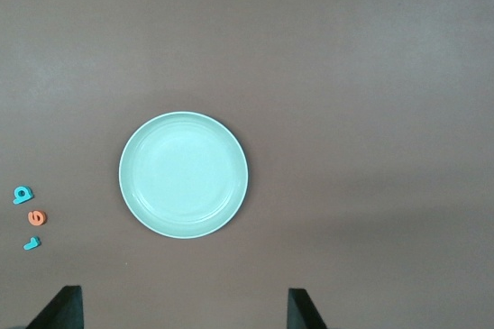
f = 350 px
Along the gripper's pointing direction, would the green plate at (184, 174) lie beyond a 20 centimetres advance? Yes or no? -> Yes
Is the green plate leftward or rightward of the gripper? -> Left
